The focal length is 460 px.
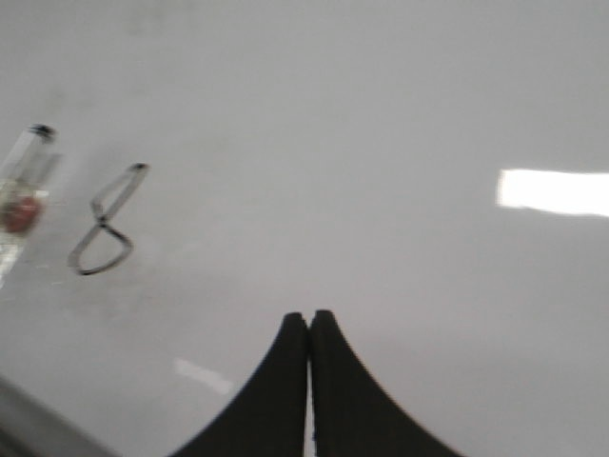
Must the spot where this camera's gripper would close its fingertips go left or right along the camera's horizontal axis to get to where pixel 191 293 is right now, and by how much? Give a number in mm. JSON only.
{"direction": "left", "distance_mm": 65}

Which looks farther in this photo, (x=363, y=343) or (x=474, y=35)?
(x=474, y=35)

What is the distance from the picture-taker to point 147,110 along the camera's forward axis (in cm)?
34.4

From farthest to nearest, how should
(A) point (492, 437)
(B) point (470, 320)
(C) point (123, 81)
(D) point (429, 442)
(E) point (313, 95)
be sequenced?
(C) point (123, 81) → (E) point (313, 95) → (B) point (470, 320) → (A) point (492, 437) → (D) point (429, 442)

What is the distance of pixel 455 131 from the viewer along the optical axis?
0.231 m

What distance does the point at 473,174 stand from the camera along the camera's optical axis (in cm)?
21.7

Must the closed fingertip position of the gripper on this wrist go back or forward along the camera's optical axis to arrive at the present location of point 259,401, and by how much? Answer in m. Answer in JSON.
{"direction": "back", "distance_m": 0.042}

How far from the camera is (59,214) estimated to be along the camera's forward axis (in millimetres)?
334

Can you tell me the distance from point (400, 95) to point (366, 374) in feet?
0.654

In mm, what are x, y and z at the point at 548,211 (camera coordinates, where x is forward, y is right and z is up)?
(197, 101, 3)

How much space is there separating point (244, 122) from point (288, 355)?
22.8cm

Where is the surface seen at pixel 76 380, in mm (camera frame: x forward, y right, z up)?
(262, -129, -90)

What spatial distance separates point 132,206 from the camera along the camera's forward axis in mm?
306

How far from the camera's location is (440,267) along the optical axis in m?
0.205

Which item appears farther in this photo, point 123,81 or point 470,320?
point 123,81

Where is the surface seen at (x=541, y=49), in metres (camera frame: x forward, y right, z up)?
(0.230, 0.114, 0.082)

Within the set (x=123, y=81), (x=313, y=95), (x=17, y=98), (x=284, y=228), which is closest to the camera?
(x=284, y=228)

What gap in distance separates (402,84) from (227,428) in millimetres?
226

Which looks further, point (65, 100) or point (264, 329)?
point (65, 100)

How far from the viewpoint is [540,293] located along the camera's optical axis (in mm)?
184

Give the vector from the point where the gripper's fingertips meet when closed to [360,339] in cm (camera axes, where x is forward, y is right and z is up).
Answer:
(8.9, 2.2, -2.2)

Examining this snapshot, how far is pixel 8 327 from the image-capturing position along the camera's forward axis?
30.4cm

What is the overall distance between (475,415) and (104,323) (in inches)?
8.08

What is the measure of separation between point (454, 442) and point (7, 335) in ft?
0.912

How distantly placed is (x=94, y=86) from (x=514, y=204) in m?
0.339

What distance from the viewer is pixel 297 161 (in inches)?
10.43

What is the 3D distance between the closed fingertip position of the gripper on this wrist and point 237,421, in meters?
0.049
